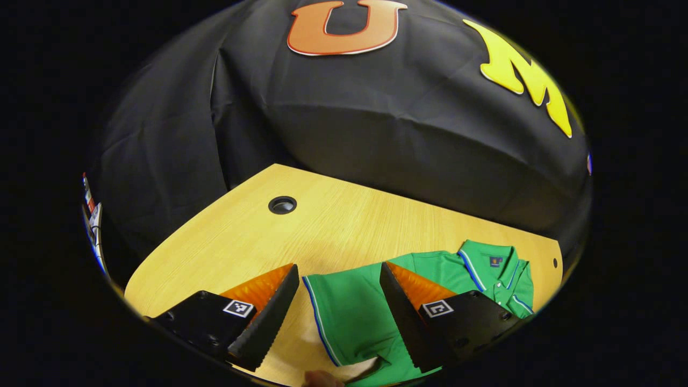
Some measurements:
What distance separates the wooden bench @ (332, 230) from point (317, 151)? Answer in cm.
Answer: ~21.2 centimeters
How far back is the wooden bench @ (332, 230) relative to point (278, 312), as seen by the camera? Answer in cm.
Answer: ~16.4 centimeters
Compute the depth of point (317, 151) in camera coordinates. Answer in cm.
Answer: ~36.4 centimeters
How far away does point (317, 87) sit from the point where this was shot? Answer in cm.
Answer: ~27.1 centimeters
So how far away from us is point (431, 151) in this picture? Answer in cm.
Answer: ~27.0 centimeters
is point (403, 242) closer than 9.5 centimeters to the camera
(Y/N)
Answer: N
